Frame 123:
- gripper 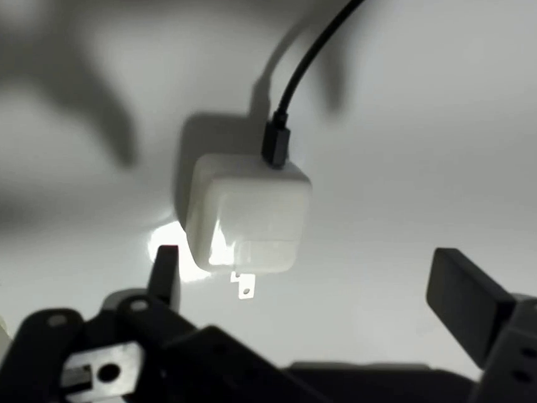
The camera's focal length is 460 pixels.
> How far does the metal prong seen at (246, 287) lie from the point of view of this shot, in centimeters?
Its depth is about 22.6cm.
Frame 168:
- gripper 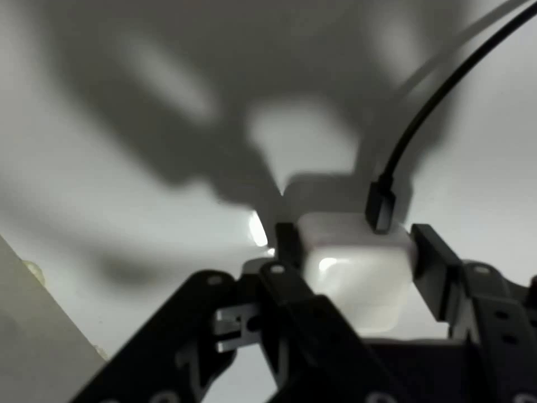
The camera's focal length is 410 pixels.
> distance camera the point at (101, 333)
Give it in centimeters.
Approximately 18.9cm.
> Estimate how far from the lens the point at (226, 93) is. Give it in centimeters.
About 14.3cm from the camera.
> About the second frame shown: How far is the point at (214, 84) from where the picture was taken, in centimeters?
The camera is 14.1cm from the point at (214, 84).
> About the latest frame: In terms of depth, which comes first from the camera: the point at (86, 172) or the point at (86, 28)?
The point at (86, 28) is the nearer one.
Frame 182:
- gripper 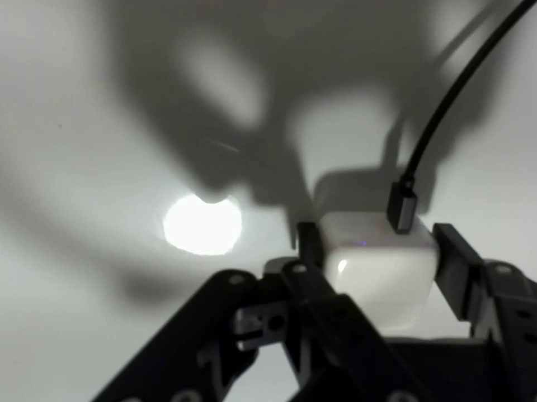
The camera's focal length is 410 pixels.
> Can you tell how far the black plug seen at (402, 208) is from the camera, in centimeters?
Somewhere near 14.5cm.
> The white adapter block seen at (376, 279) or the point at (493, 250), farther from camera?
The point at (493, 250) is further away.
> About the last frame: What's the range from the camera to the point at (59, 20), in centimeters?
I'd say 12.1cm.
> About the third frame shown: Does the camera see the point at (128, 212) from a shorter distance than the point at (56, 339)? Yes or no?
Yes
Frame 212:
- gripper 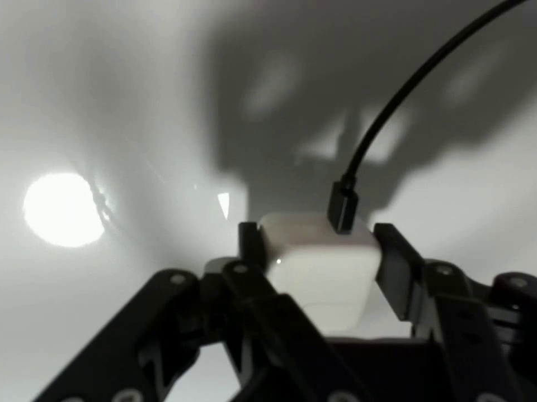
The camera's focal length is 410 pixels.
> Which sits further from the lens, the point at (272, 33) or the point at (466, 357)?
I think the point at (272, 33).
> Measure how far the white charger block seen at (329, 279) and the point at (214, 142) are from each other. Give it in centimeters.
About 7.0cm apart.
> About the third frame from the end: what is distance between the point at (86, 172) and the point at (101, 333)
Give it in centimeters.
~8.0cm
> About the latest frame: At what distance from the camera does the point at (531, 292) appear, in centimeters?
It's roughly 11.6cm from the lens.
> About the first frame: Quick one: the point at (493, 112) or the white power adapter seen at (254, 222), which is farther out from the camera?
I'd go with the point at (493, 112).
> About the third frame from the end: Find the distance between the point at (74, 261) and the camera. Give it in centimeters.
The point at (74, 261) sits about 17.0cm away.
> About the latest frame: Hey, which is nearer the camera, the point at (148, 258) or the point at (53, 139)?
It looks like the point at (53, 139) is nearer.
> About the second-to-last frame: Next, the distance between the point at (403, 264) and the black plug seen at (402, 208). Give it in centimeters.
I'd say 2.0cm.
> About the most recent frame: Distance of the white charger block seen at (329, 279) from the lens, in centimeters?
Around 15.3cm.
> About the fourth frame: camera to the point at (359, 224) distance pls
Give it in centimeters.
Estimated at 16.6cm.
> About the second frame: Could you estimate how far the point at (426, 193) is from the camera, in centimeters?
About 17.0cm from the camera.
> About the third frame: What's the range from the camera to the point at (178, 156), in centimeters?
Somewhere near 14.6cm.
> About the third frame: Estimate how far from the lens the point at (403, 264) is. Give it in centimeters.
Depth: 14.3cm.
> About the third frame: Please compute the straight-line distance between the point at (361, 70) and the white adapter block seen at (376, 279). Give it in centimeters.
~7.4cm
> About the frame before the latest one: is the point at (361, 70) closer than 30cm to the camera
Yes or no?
Yes
